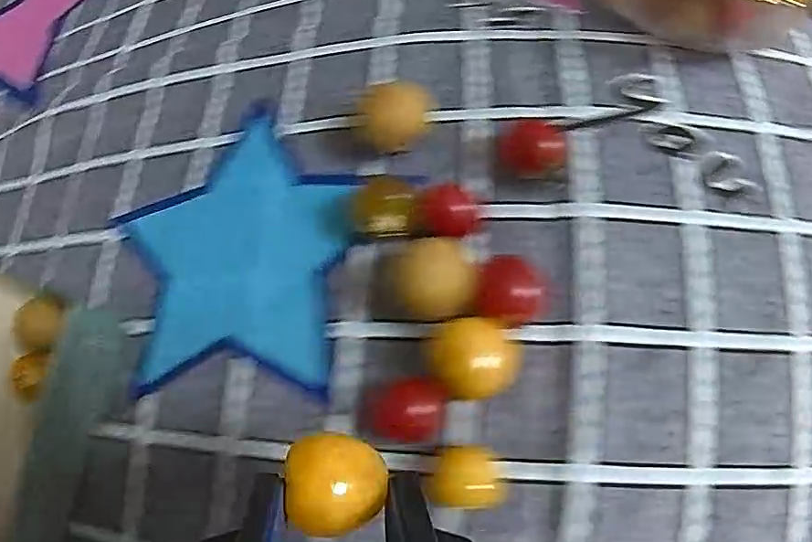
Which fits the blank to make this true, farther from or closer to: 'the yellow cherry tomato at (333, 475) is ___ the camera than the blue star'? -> closer to
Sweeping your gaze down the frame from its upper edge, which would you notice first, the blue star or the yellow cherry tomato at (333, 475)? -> the blue star
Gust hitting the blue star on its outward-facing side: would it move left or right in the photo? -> right
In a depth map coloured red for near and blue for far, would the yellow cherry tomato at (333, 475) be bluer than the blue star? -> no
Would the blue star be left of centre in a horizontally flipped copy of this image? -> no
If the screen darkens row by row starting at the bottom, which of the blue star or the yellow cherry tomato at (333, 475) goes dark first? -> the yellow cherry tomato
